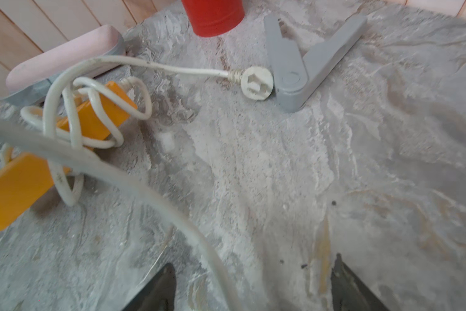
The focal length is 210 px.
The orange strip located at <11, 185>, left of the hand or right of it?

Left.

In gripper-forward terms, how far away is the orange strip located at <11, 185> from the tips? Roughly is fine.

About 9 centimeters.

